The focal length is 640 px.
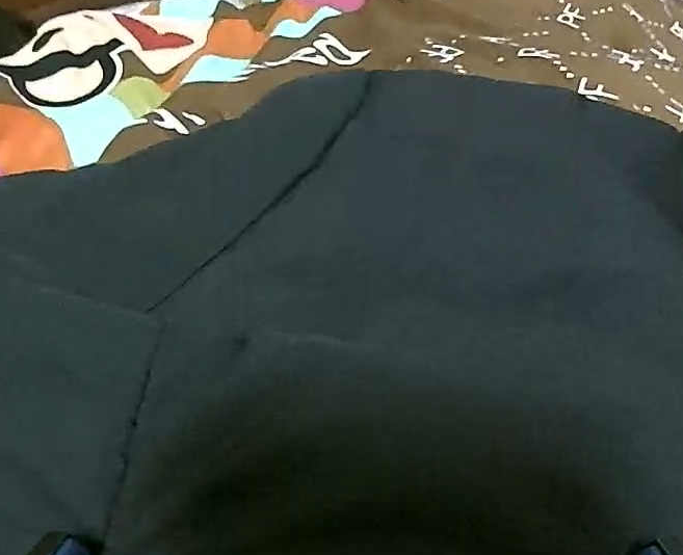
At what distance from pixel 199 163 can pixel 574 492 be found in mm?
147

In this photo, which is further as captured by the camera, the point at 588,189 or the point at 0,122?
the point at 0,122

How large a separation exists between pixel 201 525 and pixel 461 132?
0.496 ft

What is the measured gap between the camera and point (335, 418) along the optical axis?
0.420ft

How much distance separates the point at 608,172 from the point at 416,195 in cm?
7.4

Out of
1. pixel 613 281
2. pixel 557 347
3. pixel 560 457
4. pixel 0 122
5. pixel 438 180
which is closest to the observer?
pixel 560 457

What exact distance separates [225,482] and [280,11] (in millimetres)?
597

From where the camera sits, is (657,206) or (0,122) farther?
(0,122)

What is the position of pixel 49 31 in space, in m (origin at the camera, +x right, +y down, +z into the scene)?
(-0.288, -0.252, 0.557)

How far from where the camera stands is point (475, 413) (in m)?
0.13

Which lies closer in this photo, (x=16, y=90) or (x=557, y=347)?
(x=557, y=347)

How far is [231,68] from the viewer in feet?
1.67

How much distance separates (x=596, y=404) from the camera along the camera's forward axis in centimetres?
13.8

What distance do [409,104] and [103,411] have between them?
0.487 feet

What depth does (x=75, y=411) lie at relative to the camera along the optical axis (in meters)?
0.16

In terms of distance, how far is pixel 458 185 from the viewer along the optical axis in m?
0.19

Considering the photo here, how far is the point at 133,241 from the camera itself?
0.568 feet

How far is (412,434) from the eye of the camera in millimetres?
126

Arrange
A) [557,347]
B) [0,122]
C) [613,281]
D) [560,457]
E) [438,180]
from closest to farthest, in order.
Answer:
[560,457] → [557,347] → [613,281] → [438,180] → [0,122]

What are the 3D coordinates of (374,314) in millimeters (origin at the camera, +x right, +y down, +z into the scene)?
(8, 9, 150)

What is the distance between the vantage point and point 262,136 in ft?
0.70

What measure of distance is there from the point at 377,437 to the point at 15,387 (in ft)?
0.36

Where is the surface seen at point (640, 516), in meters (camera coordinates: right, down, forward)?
(0.065, 0.050, 0.120)
